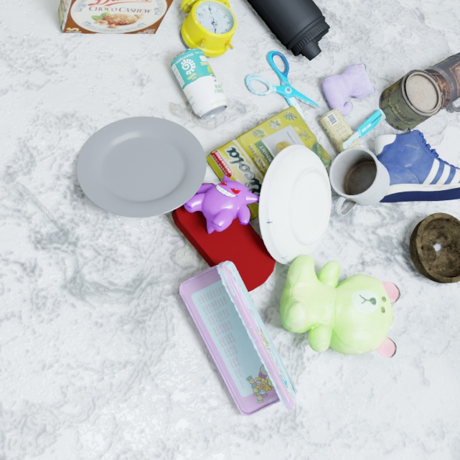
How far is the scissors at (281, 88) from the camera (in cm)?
111.4
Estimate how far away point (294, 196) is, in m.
0.974
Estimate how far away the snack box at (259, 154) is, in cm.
104.2
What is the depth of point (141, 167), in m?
0.925
